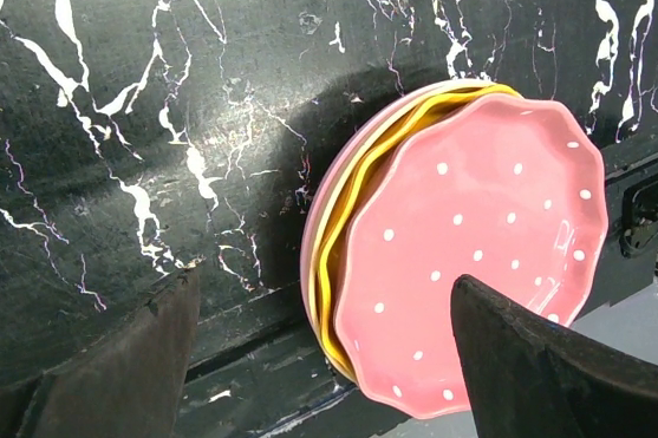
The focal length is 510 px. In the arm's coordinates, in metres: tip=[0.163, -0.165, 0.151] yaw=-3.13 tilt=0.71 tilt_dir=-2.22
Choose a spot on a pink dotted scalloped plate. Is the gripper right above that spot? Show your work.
Pink dotted scalloped plate: pixel (484, 207)
Spot straight below the gripper: (200, 177)
Error right in the image ≈ 0.150 m
Error up in the image ≈ -0.024 m
Image right, in the arm's axes = (cos(yaw), sin(yaw)) = (cos(-3.13), sin(-3.13)) = (-1.000, -0.012)
Image up, in the arm's axes = (-sin(yaw), cos(yaw)) = (0.012, -1.000)
Move = error right × image right + error up × image up = 0.150 × (-1.000, -0.012) + (-0.024) × (0.012, -1.000) = (-0.150, 0.022) m
Target = tip + move = (0.163, -0.165) + (-0.150, 0.022) = (0.013, -0.143) m
Distance to move = √((-0.150)² + 0.022²) = 0.152 m
Lined up (within 0.02 m)? 0.152 ≥ 0.02, so no
